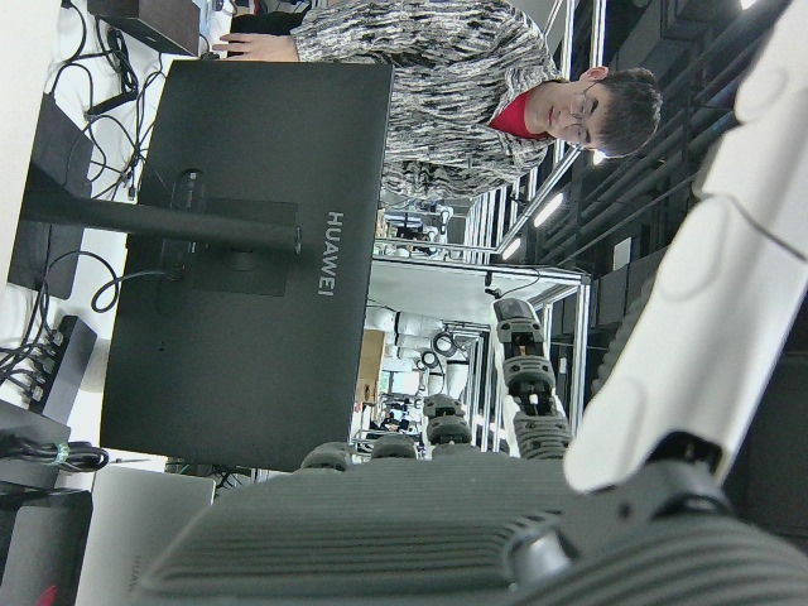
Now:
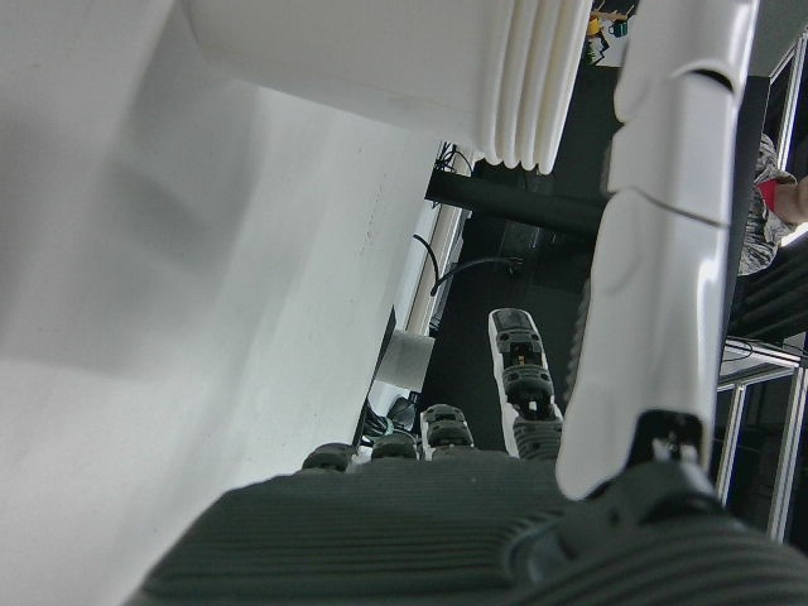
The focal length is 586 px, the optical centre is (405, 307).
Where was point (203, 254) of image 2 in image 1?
out of view
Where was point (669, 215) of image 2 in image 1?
moved
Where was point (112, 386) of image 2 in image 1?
out of view
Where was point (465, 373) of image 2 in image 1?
[139, 383]
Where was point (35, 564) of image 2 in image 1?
out of view
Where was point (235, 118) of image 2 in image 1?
out of view
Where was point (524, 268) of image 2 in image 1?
[183, 274]
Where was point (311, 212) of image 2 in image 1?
out of view
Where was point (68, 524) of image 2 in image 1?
out of view
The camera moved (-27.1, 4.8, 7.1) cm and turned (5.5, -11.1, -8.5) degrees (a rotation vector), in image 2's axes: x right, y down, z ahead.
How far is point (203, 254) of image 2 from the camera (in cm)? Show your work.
Match in image 1: out of view, so can't triangulate
Depth by eye ≈ 23.3 cm
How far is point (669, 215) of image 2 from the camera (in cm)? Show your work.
Match in image 1: it moved, so can't triangulate
Depth by eye ≈ 8.5 cm
